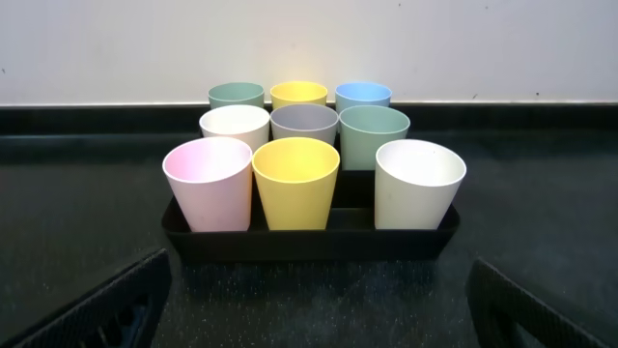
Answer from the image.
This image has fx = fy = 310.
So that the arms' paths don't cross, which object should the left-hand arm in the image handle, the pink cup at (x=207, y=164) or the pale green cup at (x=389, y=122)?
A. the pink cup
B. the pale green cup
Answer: A. the pink cup
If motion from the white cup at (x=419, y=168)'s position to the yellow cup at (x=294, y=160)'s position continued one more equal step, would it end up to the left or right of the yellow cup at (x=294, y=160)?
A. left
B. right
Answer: A. left
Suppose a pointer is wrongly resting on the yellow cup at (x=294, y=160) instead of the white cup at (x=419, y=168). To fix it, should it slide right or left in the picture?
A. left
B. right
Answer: B. right
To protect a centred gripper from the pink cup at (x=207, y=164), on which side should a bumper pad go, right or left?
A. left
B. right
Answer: A. left
